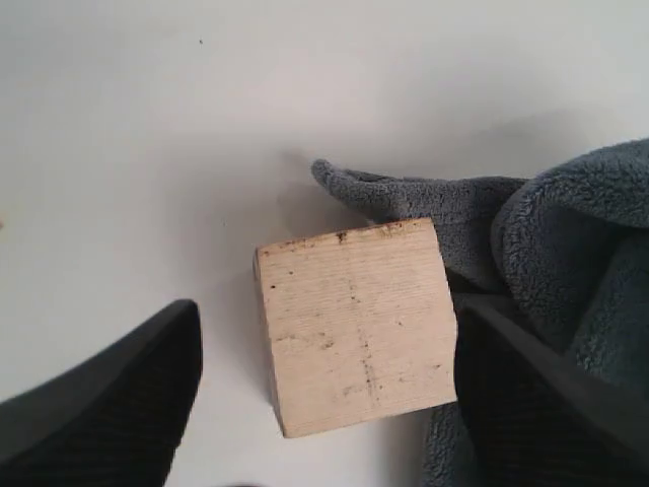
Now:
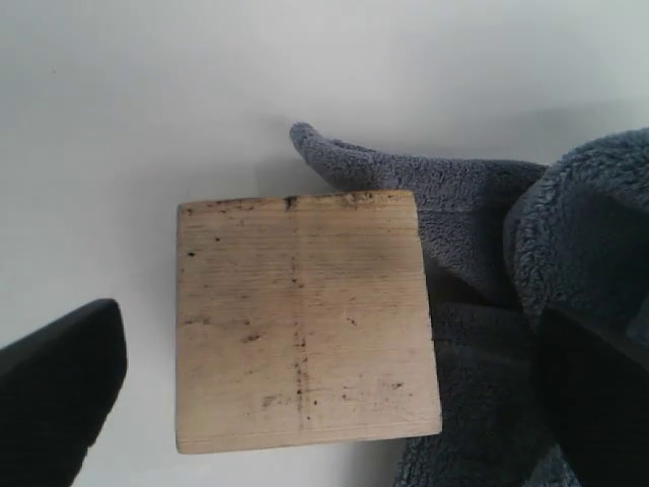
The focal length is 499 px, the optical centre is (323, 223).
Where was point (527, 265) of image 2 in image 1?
[515, 262]
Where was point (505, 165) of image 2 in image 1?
[487, 182]
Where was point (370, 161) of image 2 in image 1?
[386, 191]
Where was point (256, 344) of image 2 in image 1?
[331, 349]
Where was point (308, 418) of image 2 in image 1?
[377, 399]
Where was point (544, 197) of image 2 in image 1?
[524, 211]
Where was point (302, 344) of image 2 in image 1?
[365, 345]
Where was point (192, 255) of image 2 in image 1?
[273, 287]
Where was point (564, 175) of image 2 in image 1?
[538, 194]
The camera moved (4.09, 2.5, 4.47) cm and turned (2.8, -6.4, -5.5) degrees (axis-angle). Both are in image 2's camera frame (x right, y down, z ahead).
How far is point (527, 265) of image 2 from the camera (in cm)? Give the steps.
Match in image 1: (515, 262)
Lens distortion: small
Without the rotation = (515, 262) rotated by (-2.8, 6.4, 5.5) degrees = (577, 311)
Shift in x = 577 - 527 = 50 px
Pixels from centre = 577 - 323 = 254 px
Depth = (focal length × move right - pixels from centre × move ahead) / shift = (499 × 4.09 - 254 × 4.47) / 50 = (2040.91 - 1135.38) / 50 = 905.53 / 50 = 18.1 cm
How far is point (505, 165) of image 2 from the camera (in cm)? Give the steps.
Match in image 1: (487, 182)
Lens distortion: small
Without the rotation = (487, 182) rotated by (-2.8, 6.4, 5.5) degrees = (553, 224)
Shift in y = 224 - 165 = 59 px
Pixels from centre = 224 - 223 = 1 px
Depth = (focal length × move down - pixels from centre × move ahead) / shift = (499 × 2.5 - 1 × 4.47) / 59 = (1247.5 - 4.47) / 59 = 1243.03 / 59 = 21.1 cm
